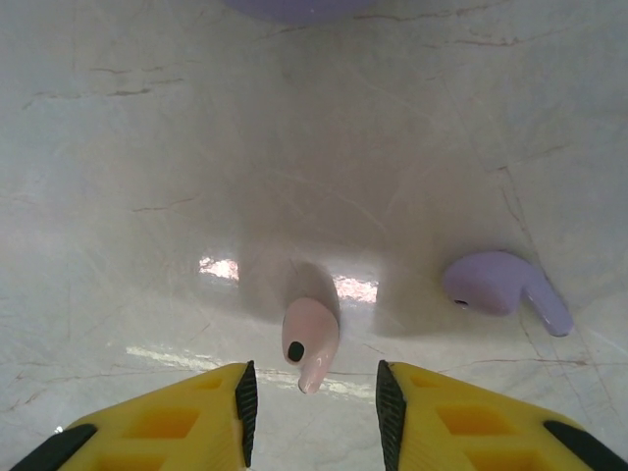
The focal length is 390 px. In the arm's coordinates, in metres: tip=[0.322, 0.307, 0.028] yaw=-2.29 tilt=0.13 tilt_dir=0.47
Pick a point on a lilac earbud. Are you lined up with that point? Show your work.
Lilac earbud: at (505, 288)
Going straight down, the gripper lands at: (317, 367)
Offset right in the image: about 0.040 m
Offset up in the image: about 0.026 m
Image right, in the arm's axes = (cos(yaw), sin(yaw)) = (cos(-2.29), sin(-2.29)) = (-0.659, -0.752)
Image up, in the arm's axes = (-sin(yaw), cos(yaw)) = (0.752, -0.659)
Move = offset right * image right + offset up * image up = 0.040 * (-0.659, -0.752) + 0.026 * (0.752, -0.659) = (-0.007, -0.047) m
Target = tip + move = (0.322, 0.307) + (-0.007, -0.047) = (0.315, 0.260) m
Length of the move = sqrt((-0.007)^2 + (-0.047)^2) = 0.048 m
Lined up (within 0.02 m)? 0.048 >= 0.02, so no
